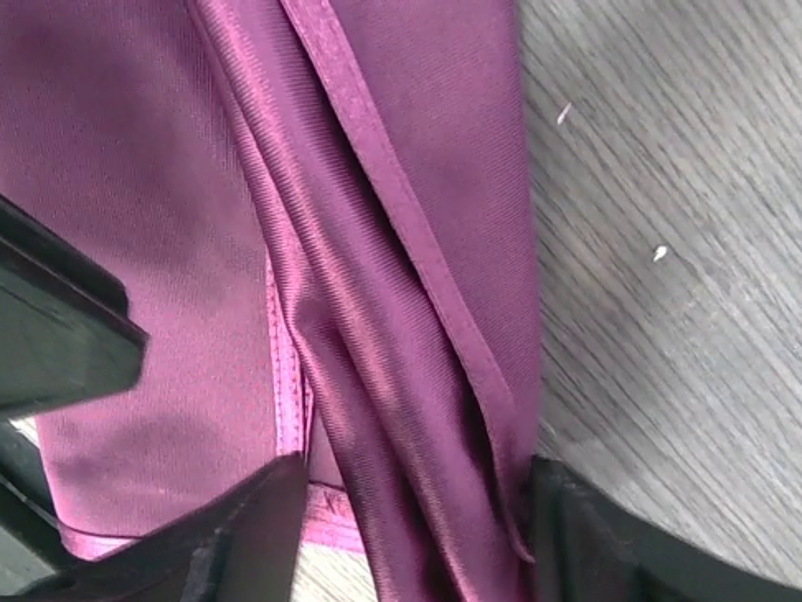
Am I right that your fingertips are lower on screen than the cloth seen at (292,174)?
Yes.

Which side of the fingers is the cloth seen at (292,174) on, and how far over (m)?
Close to 0.021m to the left.

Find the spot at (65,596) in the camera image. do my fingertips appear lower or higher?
The fingertips are higher in the camera image.

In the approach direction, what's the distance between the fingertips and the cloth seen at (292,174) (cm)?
1.9cm more.

